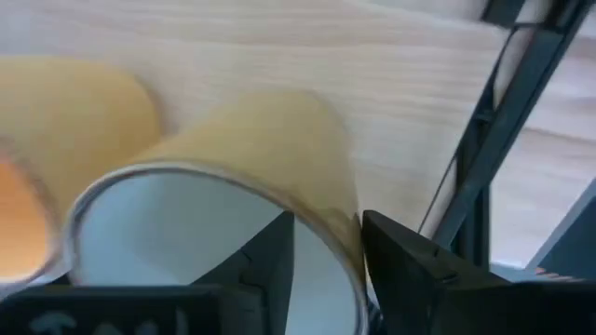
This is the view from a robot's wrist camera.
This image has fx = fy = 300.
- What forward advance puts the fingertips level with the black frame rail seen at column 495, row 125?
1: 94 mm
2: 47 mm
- 2
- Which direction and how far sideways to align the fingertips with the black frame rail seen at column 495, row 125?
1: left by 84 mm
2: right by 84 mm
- 2
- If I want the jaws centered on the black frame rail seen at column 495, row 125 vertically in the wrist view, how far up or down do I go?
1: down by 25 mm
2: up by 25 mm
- 2
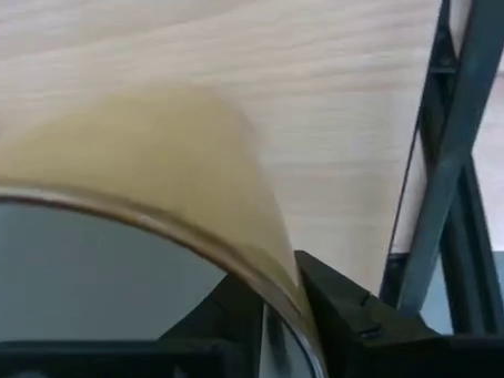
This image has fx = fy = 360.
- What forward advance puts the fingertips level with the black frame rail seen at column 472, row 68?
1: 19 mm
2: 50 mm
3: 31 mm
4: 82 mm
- 3
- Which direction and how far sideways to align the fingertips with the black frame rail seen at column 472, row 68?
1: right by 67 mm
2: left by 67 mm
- 1
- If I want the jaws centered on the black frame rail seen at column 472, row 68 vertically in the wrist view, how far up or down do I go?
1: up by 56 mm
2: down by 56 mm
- 1
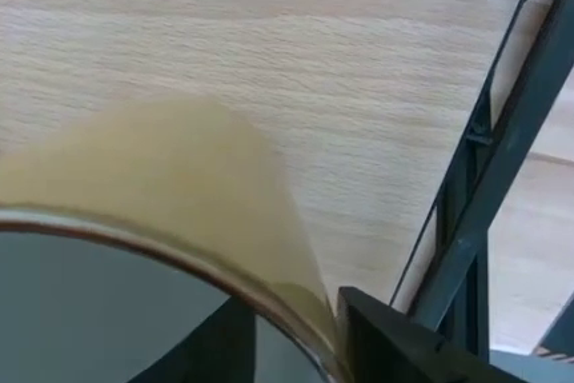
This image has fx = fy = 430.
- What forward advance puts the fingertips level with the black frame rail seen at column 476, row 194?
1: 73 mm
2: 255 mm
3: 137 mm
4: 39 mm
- 4
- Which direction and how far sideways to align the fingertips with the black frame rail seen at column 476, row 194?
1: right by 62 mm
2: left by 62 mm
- 1
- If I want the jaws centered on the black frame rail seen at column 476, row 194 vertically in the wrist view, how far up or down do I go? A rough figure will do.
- up by 17 mm
